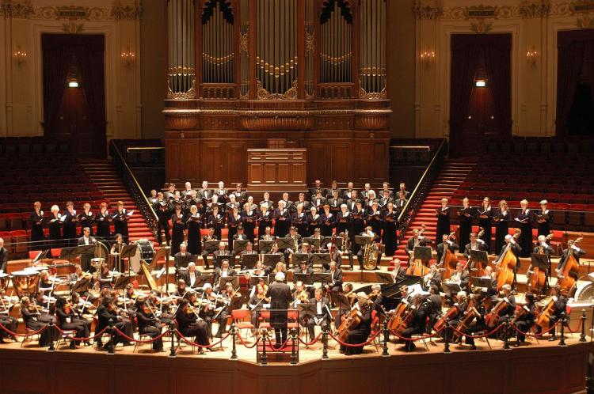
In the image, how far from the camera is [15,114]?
26719 millimetres

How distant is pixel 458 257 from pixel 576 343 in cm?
515

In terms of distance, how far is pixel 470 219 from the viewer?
68.0 feet

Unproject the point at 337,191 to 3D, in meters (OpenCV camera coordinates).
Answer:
(0.98, -0.14, 22.08)

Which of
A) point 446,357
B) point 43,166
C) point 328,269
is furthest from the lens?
point 43,166

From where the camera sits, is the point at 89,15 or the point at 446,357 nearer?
the point at 446,357

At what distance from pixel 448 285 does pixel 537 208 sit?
20.2 feet

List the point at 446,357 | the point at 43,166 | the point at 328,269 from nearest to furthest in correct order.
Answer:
the point at 446,357, the point at 328,269, the point at 43,166

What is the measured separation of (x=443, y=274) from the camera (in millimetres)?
18766

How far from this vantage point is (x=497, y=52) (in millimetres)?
27016

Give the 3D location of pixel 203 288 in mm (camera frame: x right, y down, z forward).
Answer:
(-1675, 1633, 16469)

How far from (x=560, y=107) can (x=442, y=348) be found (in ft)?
42.8

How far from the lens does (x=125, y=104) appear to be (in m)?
27.5

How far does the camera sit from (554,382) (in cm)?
1558

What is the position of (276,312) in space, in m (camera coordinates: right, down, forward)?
(-0.34, 1.89, 15.15)

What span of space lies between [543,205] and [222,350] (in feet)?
26.2

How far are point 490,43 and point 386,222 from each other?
28.2 feet

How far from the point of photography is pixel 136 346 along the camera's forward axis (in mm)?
15539

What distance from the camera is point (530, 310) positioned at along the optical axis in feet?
51.2

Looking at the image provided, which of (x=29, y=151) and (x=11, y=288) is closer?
(x=11, y=288)

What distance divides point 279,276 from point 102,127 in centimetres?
1346

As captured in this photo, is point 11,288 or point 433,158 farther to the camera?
point 433,158

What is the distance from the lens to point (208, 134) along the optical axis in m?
25.0
